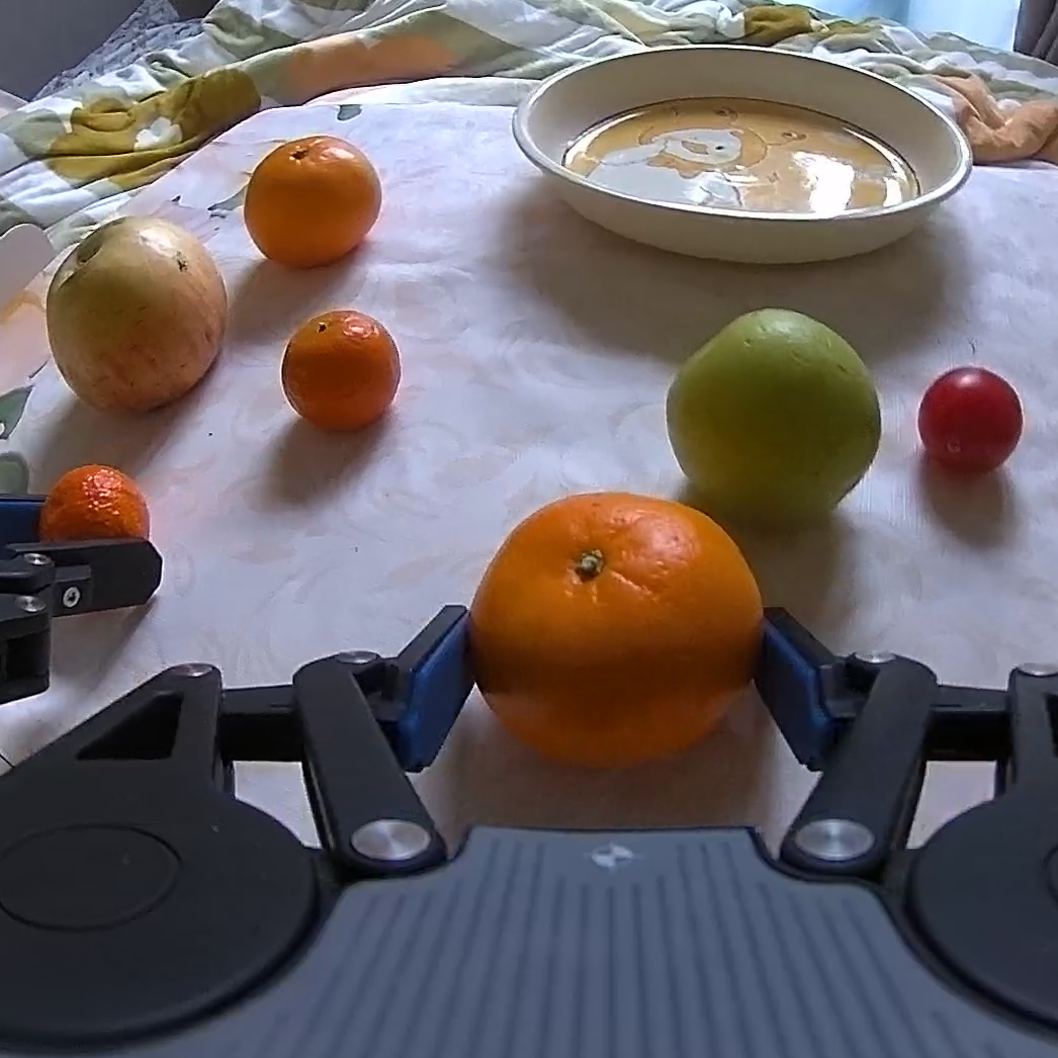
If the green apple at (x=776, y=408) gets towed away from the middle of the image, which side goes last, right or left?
Left.
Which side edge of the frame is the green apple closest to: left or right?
Right.
